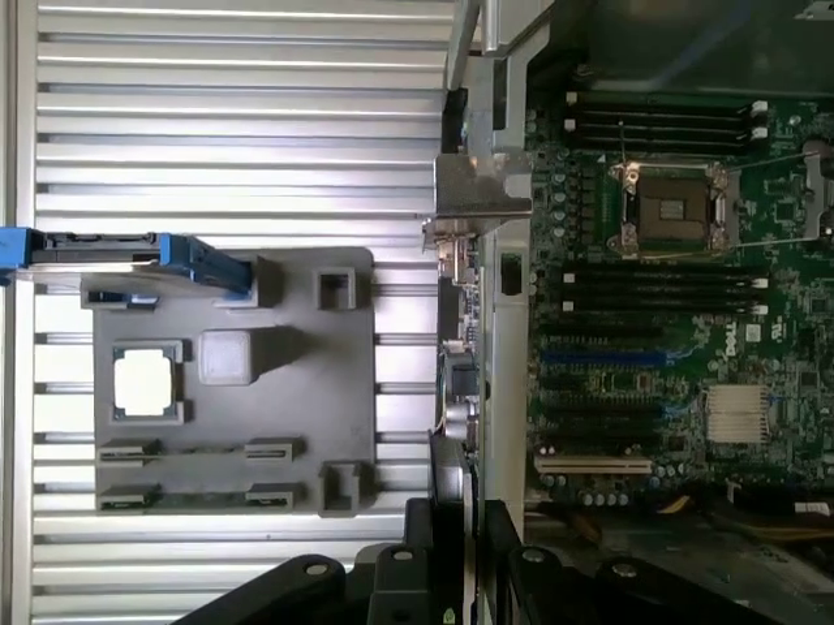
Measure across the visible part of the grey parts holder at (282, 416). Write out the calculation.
Actual span: about 21.8 cm
Opposite edges: (95, 382), (373, 382)
Span in the image = 373 - 95 = 278 px
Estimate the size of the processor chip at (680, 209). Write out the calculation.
Actual span: about 5.5 cm
Opposite edges: (639, 209), (708, 209)
Span in the image = 708 - 639 = 69 px
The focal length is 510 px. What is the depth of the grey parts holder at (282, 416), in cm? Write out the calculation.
Depth = focal length * actual span / span in the image = 510 * 21.8 / 278 = 40.0 cm
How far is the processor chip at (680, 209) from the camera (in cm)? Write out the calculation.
Depth = focal length * actual span / span in the image = 510 * 5.5 / 69 = 40.7 cm
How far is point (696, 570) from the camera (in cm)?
31.6
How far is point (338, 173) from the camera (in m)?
0.416
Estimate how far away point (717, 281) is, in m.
0.397
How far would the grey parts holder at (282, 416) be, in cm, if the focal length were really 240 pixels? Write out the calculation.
Depth = focal length * actual span / span in the image = 240 * 21.8 / 278 = 18.8 cm
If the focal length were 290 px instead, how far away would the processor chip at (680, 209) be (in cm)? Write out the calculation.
Depth = focal length * actual span / span in the image = 290 * 5.5 / 69 = 23.1 cm
